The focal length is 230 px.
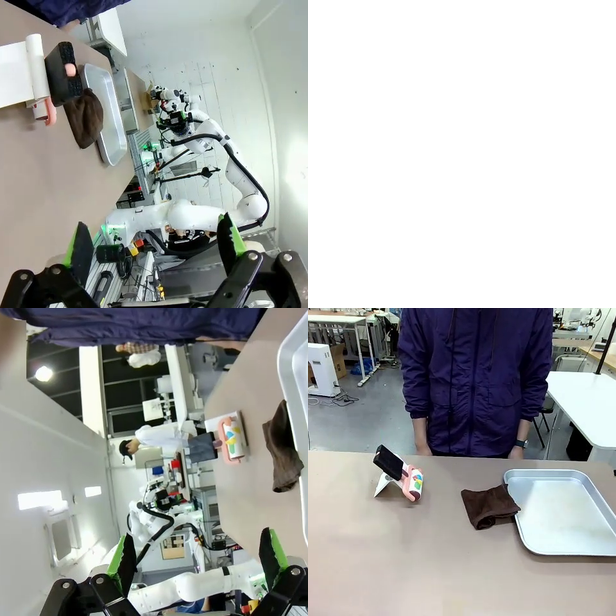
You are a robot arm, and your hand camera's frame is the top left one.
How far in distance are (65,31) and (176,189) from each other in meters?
3.743

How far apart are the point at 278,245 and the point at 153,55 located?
4233 mm

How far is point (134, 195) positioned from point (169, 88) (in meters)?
2.284

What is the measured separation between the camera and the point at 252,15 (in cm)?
313.2

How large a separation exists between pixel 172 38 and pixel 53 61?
156.14 inches

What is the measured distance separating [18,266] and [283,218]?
4.203 metres

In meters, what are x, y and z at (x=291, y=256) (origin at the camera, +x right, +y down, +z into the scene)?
(0.063, 0.045, 0.085)

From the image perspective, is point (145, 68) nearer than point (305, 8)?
No

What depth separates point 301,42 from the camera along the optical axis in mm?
2066

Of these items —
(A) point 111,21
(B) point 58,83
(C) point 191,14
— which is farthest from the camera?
(C) point 191,14

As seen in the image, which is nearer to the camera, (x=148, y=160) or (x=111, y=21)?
(x=111, y=21)

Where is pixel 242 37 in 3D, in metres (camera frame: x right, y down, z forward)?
(1.550, -2.021, 3.485)

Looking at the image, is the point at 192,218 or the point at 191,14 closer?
the point at 192,218

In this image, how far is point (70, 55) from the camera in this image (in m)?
0.290

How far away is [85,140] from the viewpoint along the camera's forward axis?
0.604 metres

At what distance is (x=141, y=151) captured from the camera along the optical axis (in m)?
2.373

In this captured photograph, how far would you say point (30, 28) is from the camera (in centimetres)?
43.1

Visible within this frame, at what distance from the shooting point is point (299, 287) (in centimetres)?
6.7

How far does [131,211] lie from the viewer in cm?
104.1

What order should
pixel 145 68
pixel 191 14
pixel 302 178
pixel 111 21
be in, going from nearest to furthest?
pixel 111 21 < pixel 302 178 < pixel 191 14 < pixel 145 68

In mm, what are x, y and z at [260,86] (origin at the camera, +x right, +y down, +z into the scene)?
(1804, -1147, 3560)

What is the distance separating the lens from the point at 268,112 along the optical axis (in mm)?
3577

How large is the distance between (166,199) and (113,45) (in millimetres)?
2132
